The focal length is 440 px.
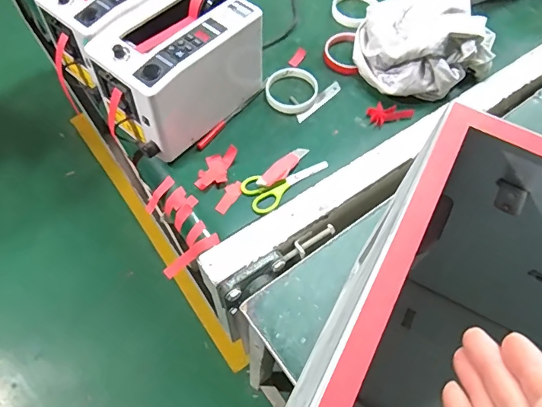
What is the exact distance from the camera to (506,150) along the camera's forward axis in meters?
0.332

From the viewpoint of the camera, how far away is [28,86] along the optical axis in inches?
68.75

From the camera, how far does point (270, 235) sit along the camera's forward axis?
1.936 ft

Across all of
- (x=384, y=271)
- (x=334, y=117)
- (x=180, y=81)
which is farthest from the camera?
(x=334, y=117)

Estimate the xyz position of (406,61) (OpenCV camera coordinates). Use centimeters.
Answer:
(20.8, -21.8, 68.3)

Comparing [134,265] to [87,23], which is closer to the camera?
[87,23]

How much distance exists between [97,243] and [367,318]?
4.320 ft

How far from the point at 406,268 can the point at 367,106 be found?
1.648 feet

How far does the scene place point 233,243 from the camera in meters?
0.584

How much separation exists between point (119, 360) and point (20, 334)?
0.298 meters

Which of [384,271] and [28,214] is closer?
[384,271]

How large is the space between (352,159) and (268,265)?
0.679 ft

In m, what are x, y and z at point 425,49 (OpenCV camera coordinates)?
(0.229, -0.229, 0.661)

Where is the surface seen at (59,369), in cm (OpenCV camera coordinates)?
(-63.1, 49.5, 131.9)

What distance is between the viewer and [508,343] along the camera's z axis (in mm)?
227

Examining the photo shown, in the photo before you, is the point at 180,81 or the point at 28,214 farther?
the point at 28,214

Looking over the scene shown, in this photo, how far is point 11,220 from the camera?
55.17 inches

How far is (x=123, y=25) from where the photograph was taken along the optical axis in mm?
589

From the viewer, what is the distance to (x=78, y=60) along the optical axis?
659mm

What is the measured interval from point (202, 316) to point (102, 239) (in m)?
0.432

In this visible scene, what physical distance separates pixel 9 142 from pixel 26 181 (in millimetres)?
397

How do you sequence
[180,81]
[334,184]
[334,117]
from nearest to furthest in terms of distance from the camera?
[180,81], [334,184], [334,117]

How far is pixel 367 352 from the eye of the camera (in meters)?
0.235
